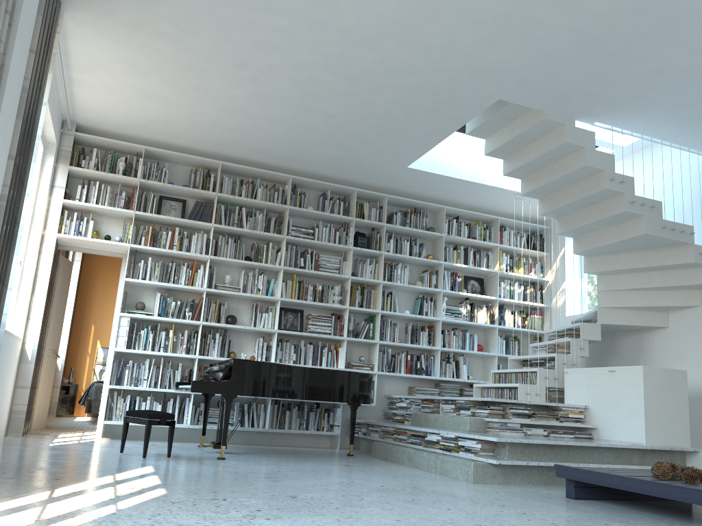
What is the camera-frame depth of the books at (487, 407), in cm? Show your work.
Edges: (475, 407), (503, 408)
Real size across the line of sight ≈ 25.6 cm
Apparent size = sqrt((503 - 475)^2 + (408 - 407)^2) = 28 px
Focal length ≈ 610 px
Depth = focal length * real size / apparent size = 610 * 25.6 / 28 = 557.7 cm
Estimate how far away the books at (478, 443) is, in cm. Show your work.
Edges: (458, 442), (494, 444)
Real size across the line of sight ≈ 28.4 cm
Apparent size = sqrt((494 - 458)^2 + (444 - 442)^2) = 36 px
Depth = focal length * real size / apparent size = 610 * 28.4 / 36 = 481.2 cm
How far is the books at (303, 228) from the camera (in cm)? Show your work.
Edges: (290, 228), (313, 230)
Real size across the line of sight ≈ 28.0 cm
Apparent size = sqrt((313 - 290)^2 + (230 - 228)^2) = 23 px
Depth = focal length * real size / apparent size = 610 * 28.0 / 23 = 742.6 cm
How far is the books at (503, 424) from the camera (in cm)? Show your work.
Edges: (486, 424), (520, 425)
Real size across the line of sight ≈ 30.8 cm
Apparent size = sqrt((520 - 486)^2 + (425 - 424)^2) = 34 px
Depth = focal length * real size / apparent size = 610 * 30.8 / 34 = 552.6 cm
